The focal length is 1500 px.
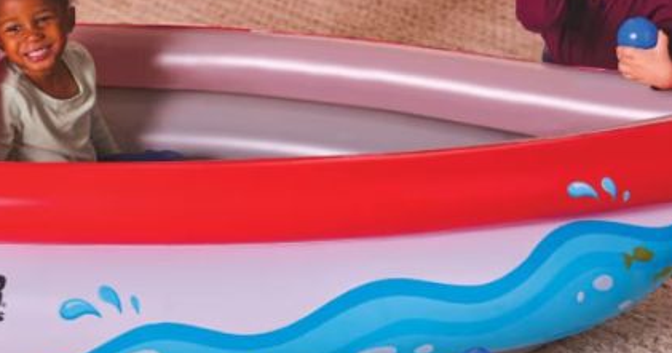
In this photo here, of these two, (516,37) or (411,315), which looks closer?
(411,315)

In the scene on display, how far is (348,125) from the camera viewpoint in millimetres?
2195

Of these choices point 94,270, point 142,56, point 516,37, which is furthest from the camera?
point 516,37

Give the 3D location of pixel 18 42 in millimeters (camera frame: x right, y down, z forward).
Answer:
(-415, -175, 1938)

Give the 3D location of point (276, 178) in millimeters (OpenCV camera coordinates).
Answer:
(-68, 2, 1720)

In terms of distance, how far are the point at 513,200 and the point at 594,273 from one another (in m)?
0.16

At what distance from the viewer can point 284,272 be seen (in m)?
1.75

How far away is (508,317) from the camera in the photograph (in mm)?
1832

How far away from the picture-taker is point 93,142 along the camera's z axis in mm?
2149

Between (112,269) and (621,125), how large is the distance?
0.69 metres

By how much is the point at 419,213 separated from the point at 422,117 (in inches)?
17.3

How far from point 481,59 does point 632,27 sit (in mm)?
248

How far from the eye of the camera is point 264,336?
5.83ft

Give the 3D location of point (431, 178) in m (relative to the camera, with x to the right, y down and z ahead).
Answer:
(0.11, 0.00, 1.74)

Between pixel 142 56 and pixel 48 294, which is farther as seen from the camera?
pixel 142 56

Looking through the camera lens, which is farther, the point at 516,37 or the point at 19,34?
the point at 516,37

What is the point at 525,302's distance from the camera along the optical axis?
5.98 ft

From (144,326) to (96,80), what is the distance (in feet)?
1.86

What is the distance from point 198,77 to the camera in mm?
2232

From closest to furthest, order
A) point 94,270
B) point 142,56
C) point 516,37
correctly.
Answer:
point 94,270, point 142,56, point 516,37

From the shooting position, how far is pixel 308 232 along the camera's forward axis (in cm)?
173

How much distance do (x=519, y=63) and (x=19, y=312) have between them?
31.2 inches

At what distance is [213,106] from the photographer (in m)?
2.24
